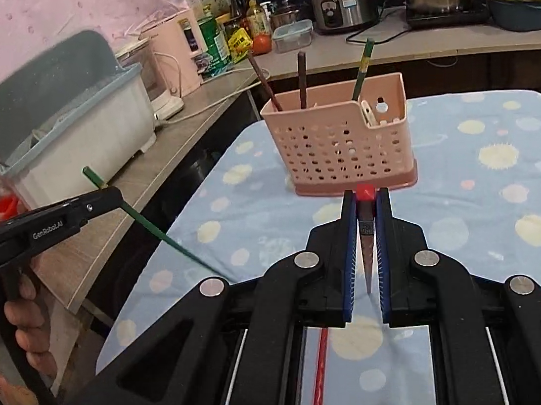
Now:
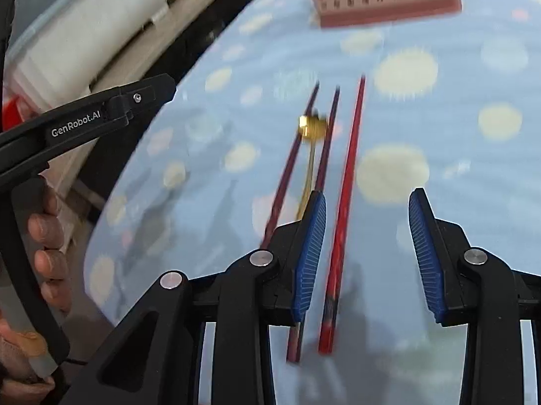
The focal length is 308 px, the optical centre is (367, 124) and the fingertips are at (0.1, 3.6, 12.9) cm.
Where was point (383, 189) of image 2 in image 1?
[352, 351]
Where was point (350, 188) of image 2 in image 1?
[325, 348]
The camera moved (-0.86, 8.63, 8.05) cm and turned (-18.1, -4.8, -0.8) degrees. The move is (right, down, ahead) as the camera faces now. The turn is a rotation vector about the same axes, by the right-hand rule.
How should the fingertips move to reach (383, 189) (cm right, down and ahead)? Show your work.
Match in image 1: (352, 351)
Lens distortion: too large to triangulate
Depth by eye ≈ 21.6 cm
Right of the camera ≈ 1.2 cm
Down from the camera ≈ 4.7 cm
From the fingertips = (right, down, depth) − fingertips = (1.2, 4.7, 21.6) − (0.1, 3.6, 12.9) = (1.1, 1.1, 8.7) cm
Between the fingers? no
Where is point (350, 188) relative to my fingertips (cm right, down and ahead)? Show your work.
Match in image 1: (325, 348)
Lens distortion: too large to triangulate
Depth by eye ≈ 22.3 cm
Right of the camera = (x − centre x) × depth / focal length = (350 − 367) × 22.3 / 308 = -1.2 cm
Down from the camera = (y − centre y) × depth / focal length = (188 − 124) × 22.3 / 308 = 4.6 cm
From the fingertips = (right, down, depth) − fingertips = (-1.2, 4.6, 22.3) − (0.1, 3.6, 12.9) = (-1.3, 1.0, 9.4) cm
Between the fingers? no
